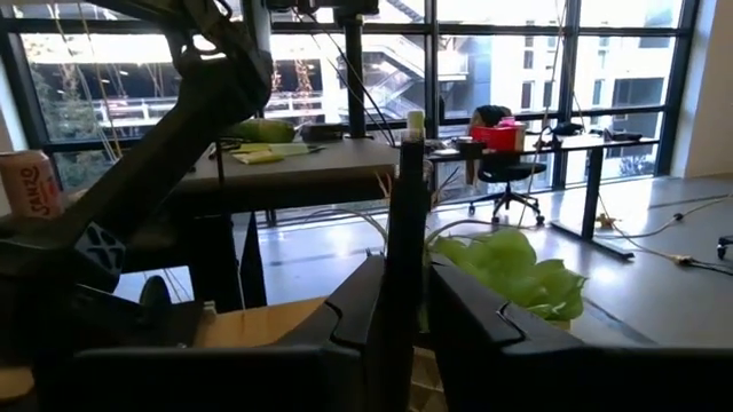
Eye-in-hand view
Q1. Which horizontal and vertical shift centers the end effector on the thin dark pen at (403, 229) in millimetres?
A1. left 3 millimeters, then up 14 millimeters

